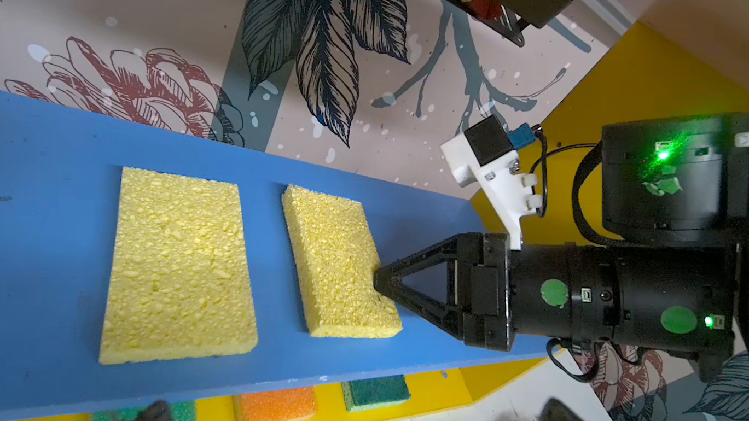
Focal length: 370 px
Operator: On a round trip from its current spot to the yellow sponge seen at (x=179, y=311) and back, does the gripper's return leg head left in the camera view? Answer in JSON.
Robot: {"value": "no"}
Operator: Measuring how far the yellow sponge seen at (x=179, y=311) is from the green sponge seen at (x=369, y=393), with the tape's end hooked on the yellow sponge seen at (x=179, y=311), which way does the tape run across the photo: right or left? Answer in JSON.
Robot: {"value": "right"}
